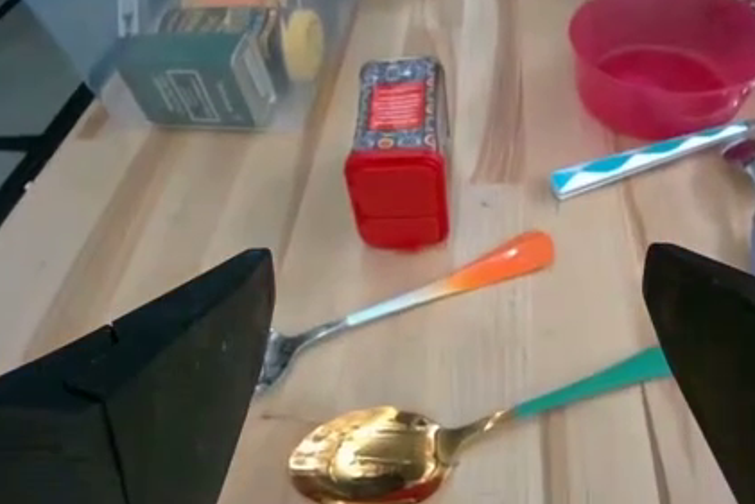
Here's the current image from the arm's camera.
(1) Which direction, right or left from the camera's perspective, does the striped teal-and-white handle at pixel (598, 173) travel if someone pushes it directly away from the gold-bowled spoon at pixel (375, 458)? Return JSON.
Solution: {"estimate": "right"}
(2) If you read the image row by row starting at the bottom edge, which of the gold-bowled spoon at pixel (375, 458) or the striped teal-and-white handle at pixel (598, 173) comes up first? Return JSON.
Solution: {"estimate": "the gold-bowled spoon"}
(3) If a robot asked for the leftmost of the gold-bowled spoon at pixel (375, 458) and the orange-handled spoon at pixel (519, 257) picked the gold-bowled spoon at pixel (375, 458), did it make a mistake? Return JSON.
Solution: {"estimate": "no"}
